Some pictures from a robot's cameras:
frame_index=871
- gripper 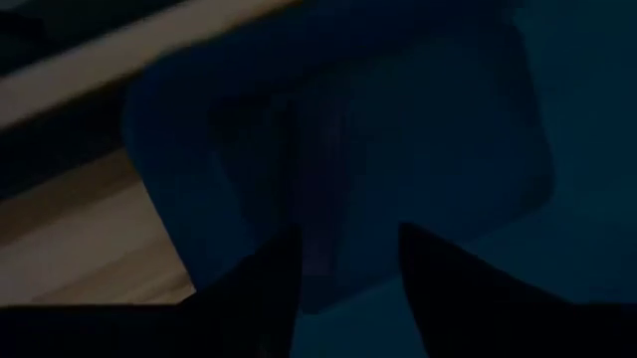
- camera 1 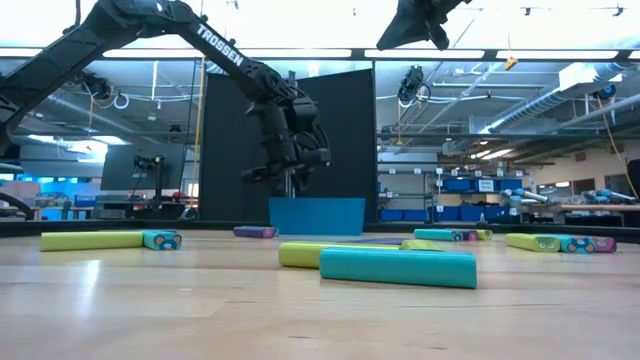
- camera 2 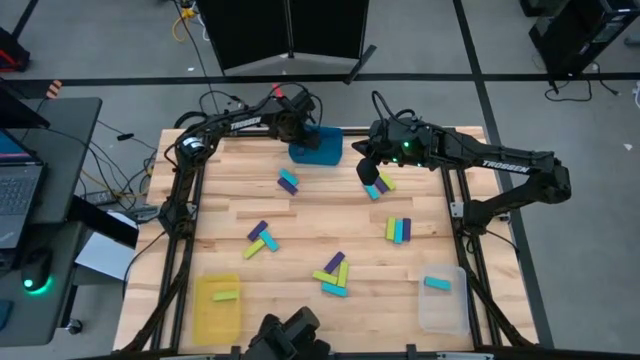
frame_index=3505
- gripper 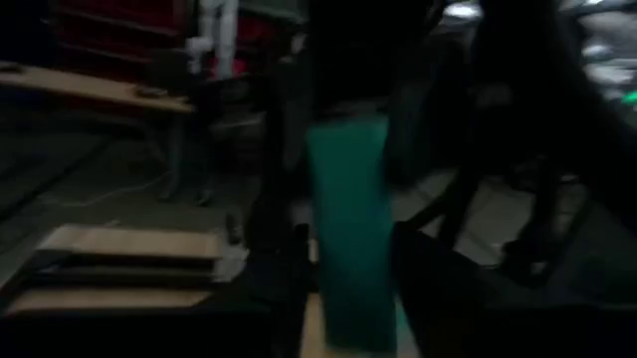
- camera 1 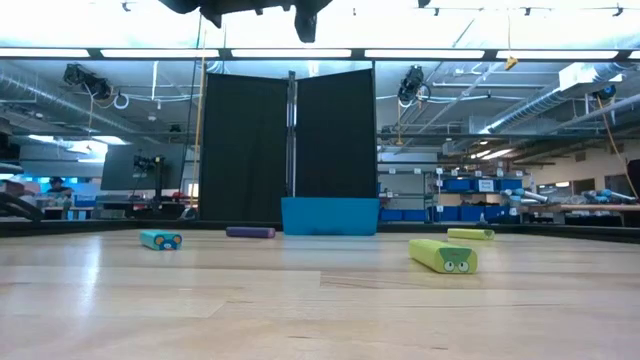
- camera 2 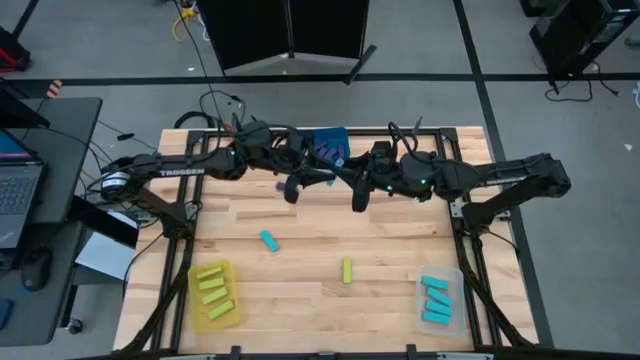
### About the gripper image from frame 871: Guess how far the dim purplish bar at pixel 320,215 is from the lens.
Roughly 156 mm.

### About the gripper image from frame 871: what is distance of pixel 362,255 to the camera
Roughly 163 mm.

